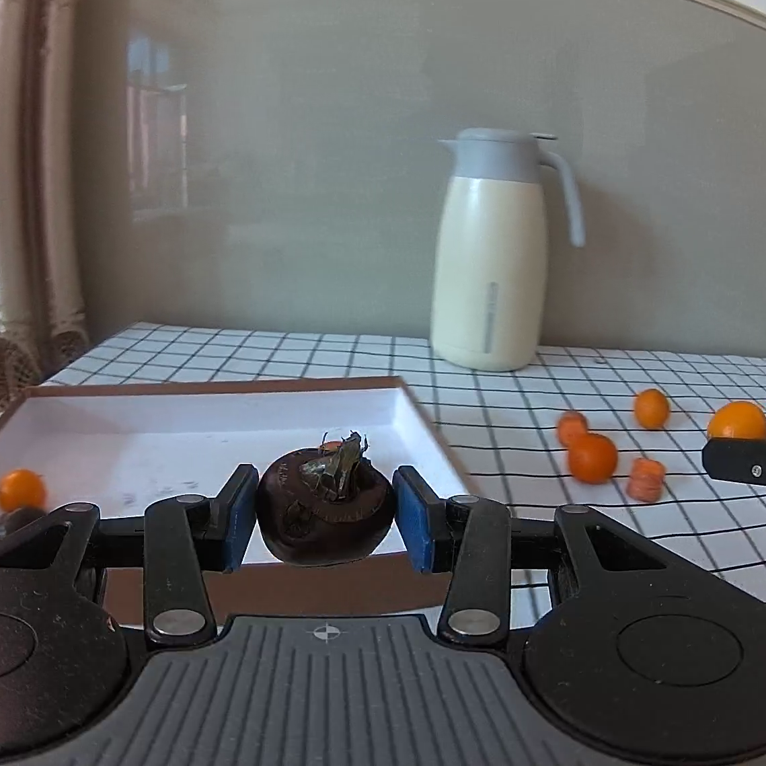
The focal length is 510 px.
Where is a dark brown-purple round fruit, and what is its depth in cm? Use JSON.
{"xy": [325, 514], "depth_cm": 12.4}
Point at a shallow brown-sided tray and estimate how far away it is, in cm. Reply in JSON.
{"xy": [429, 430], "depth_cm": 35.9}
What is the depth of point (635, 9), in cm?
48.6
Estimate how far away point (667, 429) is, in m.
0.421
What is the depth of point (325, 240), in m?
0.674
